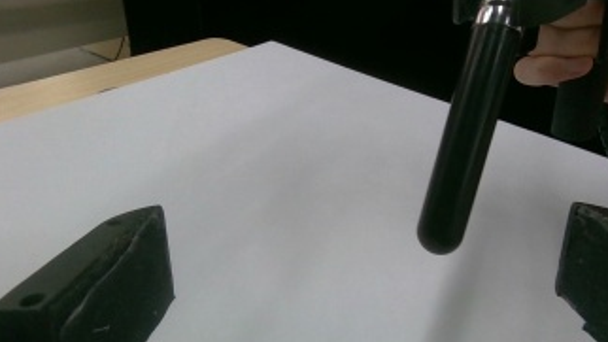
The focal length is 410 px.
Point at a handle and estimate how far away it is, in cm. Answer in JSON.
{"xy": [476, 101], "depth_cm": 13.3}
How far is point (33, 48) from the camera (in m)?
1.365
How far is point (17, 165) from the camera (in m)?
0.288
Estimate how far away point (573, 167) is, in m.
0.437
